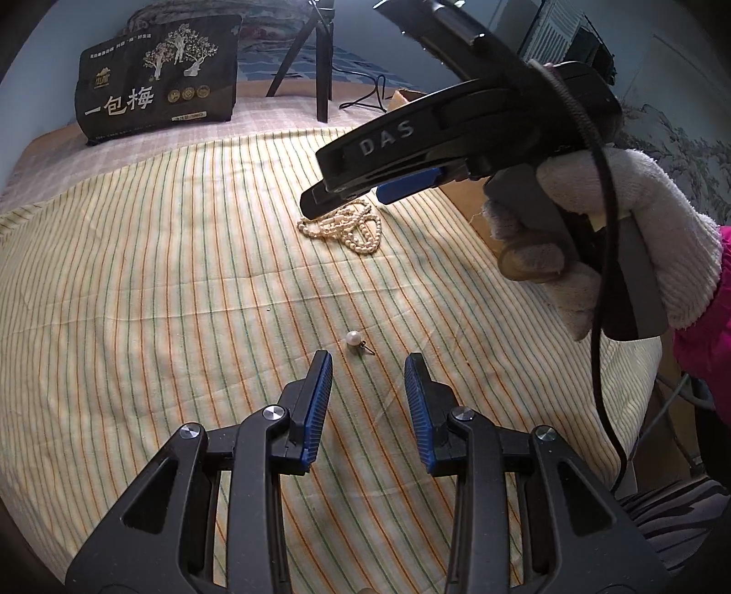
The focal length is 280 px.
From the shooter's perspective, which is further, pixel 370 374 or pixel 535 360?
pixel 535 360

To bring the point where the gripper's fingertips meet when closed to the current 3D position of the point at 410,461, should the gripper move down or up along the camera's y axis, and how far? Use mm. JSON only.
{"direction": "down", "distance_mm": 57}

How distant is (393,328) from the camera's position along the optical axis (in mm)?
171

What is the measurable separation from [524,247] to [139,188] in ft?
0.953

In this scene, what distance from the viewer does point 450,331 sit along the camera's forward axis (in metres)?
0.181

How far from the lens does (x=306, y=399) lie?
8.4 centimetres

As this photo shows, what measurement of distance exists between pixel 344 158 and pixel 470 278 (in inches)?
6.03

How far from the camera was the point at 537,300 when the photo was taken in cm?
22.6

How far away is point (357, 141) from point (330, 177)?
0.059 ft

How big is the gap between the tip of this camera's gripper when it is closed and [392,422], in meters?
0.040

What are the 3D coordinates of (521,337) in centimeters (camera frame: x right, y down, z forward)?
(12.3, 3.9, 19.7)

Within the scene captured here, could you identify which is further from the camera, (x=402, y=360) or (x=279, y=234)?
(x=279, y=234)

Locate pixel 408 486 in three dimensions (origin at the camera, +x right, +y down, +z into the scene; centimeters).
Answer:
(2.2, 10.3, 11.9)

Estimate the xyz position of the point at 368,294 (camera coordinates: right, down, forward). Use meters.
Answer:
(0.001, 0.004, 0.180)

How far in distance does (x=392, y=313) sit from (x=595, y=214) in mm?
130

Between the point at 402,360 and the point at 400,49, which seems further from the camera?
the point at 400,49

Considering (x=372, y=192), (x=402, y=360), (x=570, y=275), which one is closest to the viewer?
(x=570, y=275)

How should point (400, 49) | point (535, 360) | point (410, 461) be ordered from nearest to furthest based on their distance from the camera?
point (410, 461)
point (535, 360)
point (400, 49)

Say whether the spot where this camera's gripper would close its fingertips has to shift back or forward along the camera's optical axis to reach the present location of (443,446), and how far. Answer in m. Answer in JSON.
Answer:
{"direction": "back", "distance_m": 0.064}

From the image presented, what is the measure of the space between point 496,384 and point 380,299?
97 millimetres

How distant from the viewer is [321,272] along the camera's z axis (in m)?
0.180

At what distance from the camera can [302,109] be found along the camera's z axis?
344mm

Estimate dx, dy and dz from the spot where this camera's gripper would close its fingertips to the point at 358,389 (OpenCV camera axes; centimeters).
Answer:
(-0.4, 1.9, 1.4)

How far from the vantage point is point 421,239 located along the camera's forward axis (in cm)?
22.6

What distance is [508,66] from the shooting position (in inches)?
2.74

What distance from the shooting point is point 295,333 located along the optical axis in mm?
152

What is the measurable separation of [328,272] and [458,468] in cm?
14.2
